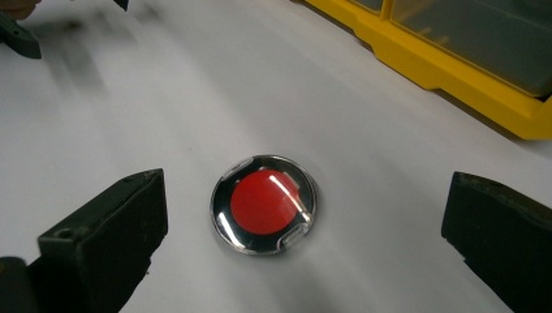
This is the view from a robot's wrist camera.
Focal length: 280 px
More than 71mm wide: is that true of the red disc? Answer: No
